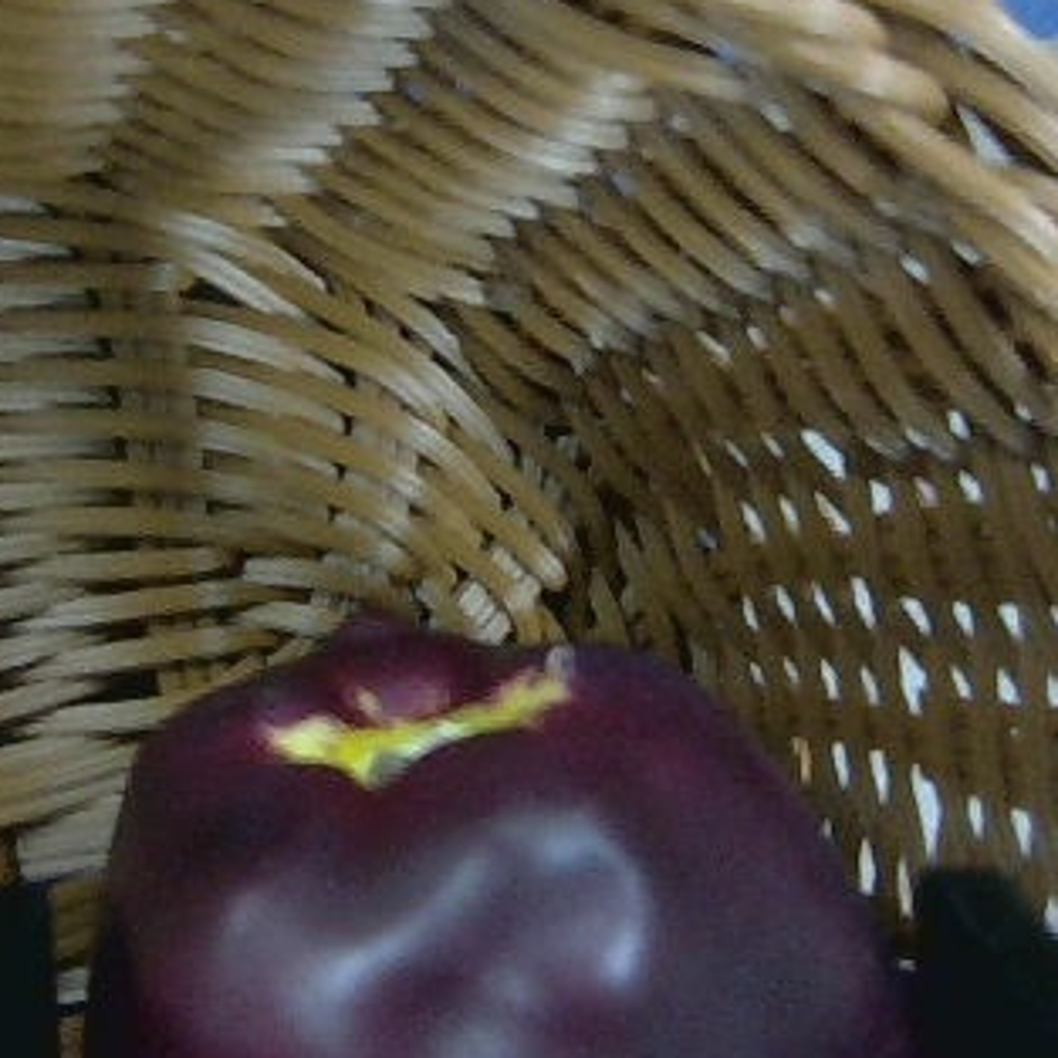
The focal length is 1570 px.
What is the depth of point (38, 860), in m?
0.17
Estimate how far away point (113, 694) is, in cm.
17.3
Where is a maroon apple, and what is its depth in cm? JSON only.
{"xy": [464, 907], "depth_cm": 12.4}
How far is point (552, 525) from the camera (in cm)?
18.4
